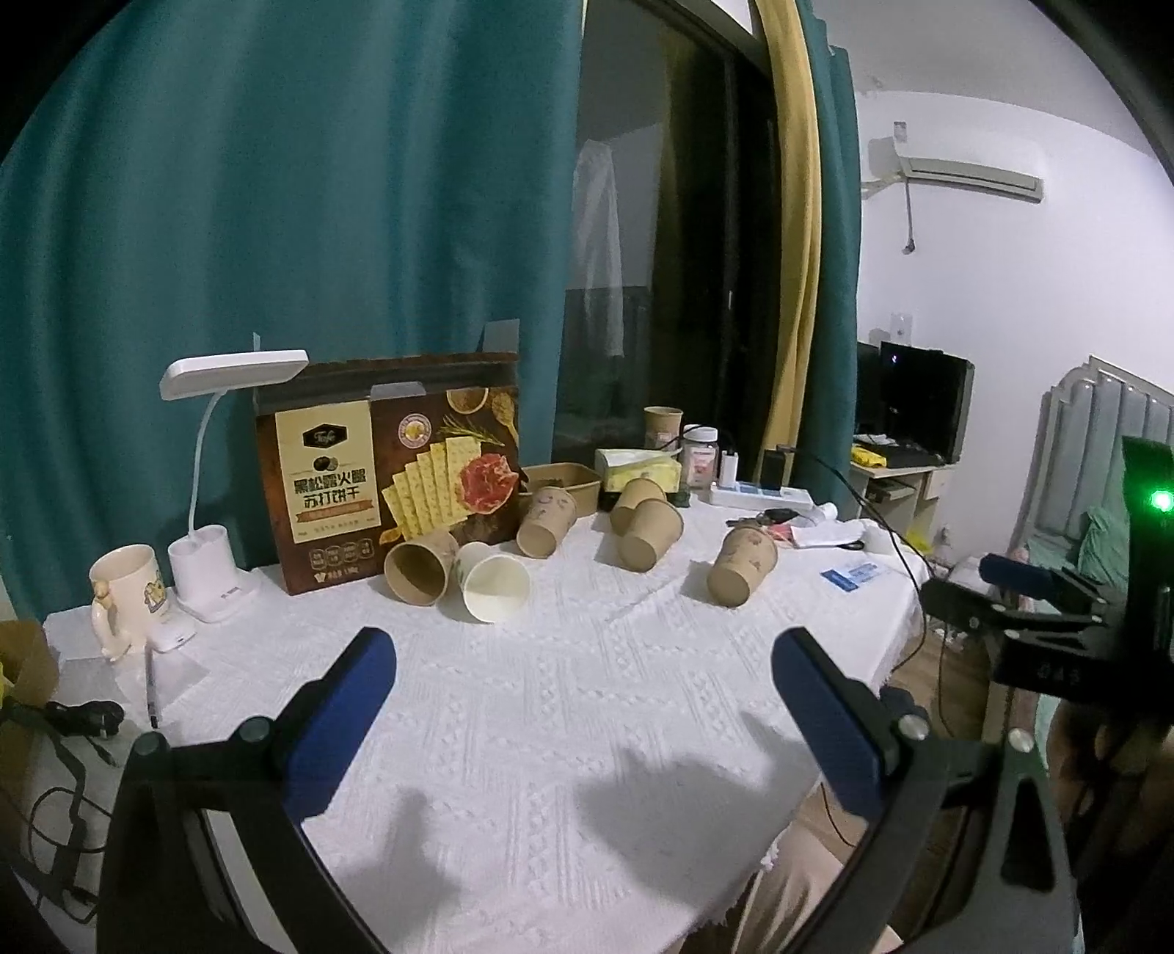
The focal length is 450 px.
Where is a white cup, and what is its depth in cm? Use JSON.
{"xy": [491, 581], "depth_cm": 44.7}
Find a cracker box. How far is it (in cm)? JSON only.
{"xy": [376, 455], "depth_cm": 47.6}
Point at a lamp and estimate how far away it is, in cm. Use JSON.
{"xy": [210, 584], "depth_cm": 38.8}
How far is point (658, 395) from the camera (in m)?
1.431
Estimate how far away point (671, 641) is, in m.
0.431
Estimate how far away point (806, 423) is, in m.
1.173
